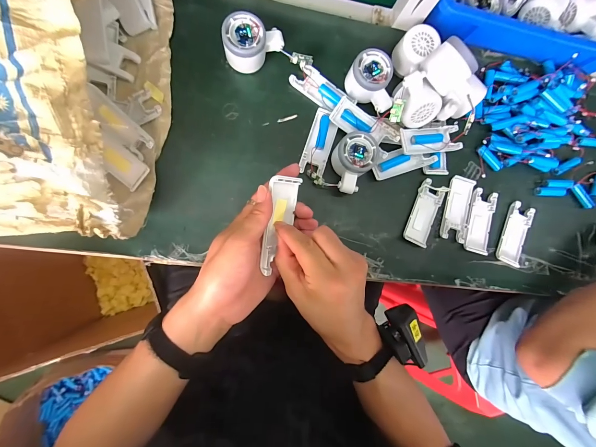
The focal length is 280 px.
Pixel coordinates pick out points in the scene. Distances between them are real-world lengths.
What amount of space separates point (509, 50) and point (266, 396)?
0.655 meters

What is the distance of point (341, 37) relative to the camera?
443 millimetres

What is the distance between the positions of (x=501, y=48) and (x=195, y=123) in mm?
523

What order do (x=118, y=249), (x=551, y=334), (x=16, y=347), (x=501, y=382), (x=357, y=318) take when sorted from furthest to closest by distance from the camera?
(x=16, y=347)
(x=501, y=382)
(x=551, y=334)
(x=118, y=249)
(x=357, y=318)

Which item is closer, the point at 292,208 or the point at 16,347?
the point at 292,208

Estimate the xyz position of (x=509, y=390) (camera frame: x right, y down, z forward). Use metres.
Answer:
(0.435, 0.344, 0.569)

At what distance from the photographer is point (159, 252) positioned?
38.6cm

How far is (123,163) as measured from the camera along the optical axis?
0.369m

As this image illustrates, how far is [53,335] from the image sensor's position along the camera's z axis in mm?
1013

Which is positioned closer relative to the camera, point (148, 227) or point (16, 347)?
point (148, 227)

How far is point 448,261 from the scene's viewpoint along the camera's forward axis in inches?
17.73

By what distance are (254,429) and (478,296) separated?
60.1cm

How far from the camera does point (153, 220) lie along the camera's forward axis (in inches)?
15.31

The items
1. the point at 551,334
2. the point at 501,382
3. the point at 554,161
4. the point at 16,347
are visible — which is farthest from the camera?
the point at 16,347

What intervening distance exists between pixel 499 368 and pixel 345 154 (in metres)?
0.586

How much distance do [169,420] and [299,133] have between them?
1.308 ft

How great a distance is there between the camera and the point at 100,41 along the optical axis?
13.92 inches

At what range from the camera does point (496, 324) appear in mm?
623

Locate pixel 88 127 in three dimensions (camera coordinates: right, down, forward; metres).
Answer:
(-0.194, -0.089, 0.256)

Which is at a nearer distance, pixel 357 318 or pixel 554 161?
pixel 357 318

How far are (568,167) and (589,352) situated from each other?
12.35 inches

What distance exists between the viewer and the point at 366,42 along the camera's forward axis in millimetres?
453

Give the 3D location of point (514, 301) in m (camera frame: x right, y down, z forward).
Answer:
(0.493, 0.177, 0.630)
